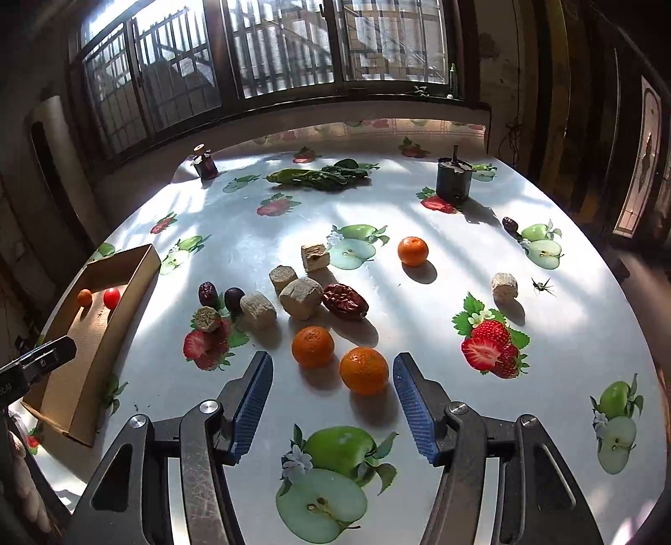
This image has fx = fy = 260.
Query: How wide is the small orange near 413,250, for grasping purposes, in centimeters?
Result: 3.3 cm
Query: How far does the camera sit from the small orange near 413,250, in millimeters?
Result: 255 mm
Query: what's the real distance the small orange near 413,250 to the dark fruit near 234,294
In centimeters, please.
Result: 18.6 cm
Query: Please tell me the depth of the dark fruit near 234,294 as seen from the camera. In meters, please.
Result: 0.239 m
